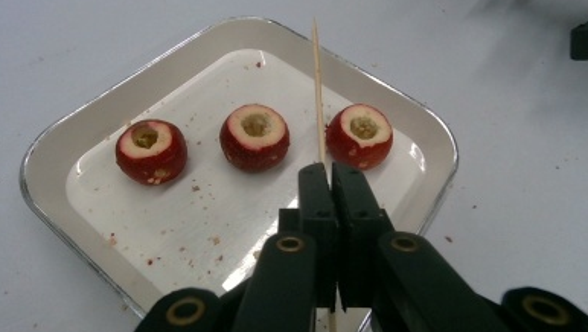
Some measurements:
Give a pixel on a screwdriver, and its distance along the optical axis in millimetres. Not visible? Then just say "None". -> None
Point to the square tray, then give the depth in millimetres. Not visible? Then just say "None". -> x=63, y=142, 146 millimeters
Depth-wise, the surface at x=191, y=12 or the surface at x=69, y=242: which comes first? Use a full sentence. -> Depth-wise, of the surface at x=191, y=12 and the surface at x=69, y=242, the nearer is the surface at x=69, y=242.
